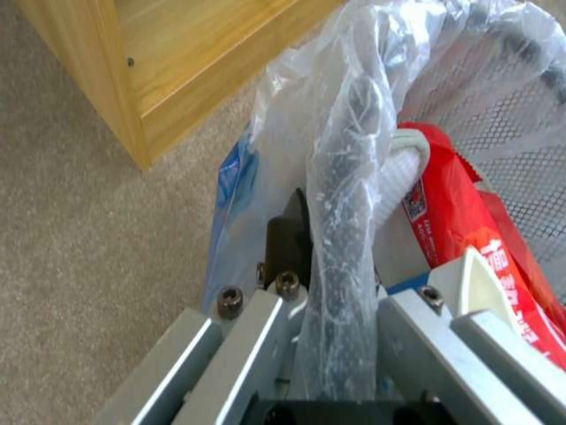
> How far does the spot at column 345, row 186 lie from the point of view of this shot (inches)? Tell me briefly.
Looks like 3.6 inches.
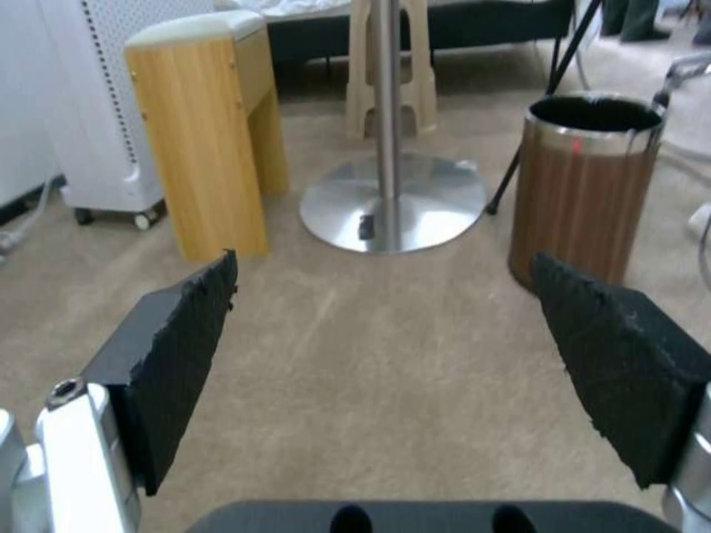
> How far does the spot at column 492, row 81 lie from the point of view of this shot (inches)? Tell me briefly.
Looks like 77.7 inches.
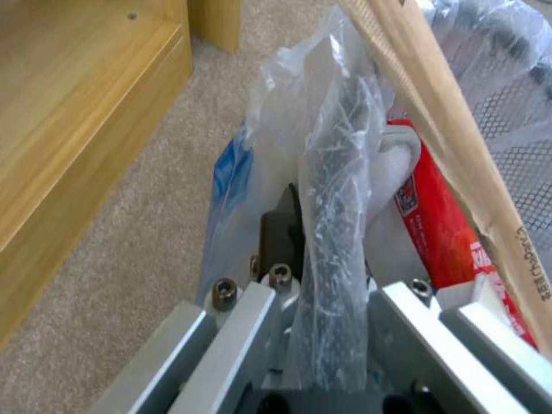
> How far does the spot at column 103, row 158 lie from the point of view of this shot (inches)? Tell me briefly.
Looks like 15.1 inches.
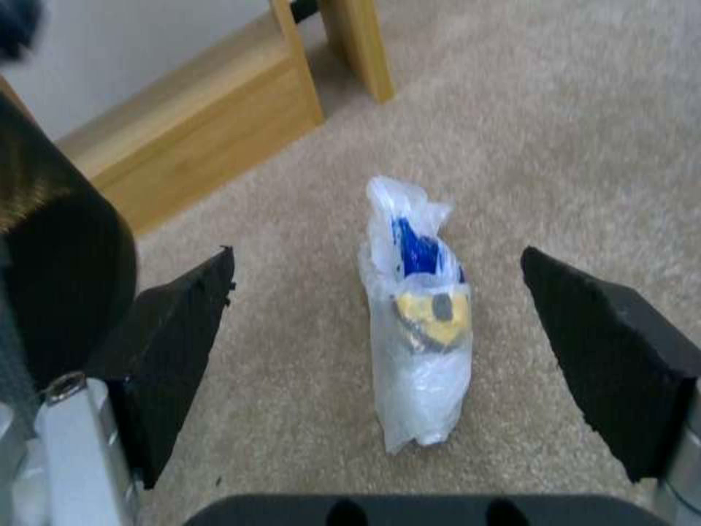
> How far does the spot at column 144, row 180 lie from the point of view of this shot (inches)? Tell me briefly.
Looks like 20.4 inches.
